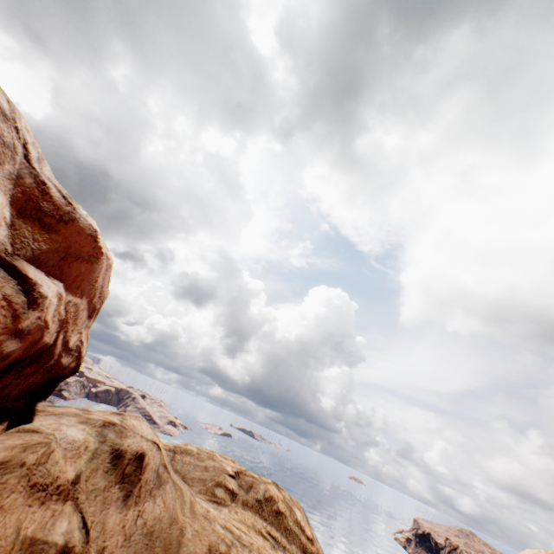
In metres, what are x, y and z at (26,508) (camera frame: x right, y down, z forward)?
(-2.83, 2.62, 3.13)

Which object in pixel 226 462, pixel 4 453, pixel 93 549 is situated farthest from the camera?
pixel 226 462

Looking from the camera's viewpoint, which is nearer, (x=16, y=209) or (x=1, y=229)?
(x=1, y=229)

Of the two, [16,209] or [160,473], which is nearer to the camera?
[16,209]

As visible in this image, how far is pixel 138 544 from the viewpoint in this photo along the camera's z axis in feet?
13.6

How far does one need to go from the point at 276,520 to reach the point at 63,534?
5722 mm

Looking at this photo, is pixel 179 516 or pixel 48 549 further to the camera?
pixel 179 516

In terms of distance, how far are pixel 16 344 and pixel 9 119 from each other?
330 centimetres

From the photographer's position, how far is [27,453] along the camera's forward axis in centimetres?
351

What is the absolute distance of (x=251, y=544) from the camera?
5410 mm

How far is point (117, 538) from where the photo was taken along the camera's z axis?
13.3ft

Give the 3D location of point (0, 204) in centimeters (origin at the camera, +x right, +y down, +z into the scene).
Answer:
(-374, -98, 375)

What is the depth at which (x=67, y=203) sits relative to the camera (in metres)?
5.14

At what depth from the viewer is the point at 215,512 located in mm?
6023

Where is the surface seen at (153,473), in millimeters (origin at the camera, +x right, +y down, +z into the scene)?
(-2380, 3799, 5344)

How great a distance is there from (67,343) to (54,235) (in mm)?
1905

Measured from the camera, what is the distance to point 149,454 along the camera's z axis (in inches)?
218

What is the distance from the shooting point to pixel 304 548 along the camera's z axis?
6.82 metres

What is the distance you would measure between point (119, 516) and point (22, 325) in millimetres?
3326

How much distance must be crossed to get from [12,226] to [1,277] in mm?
1169

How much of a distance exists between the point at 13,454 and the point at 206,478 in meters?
5.61

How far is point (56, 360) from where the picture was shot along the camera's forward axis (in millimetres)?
4637

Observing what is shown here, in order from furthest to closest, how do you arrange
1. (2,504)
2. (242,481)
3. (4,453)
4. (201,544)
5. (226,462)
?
(226,462), (242,481), (201,544), (4,453), (2,504)
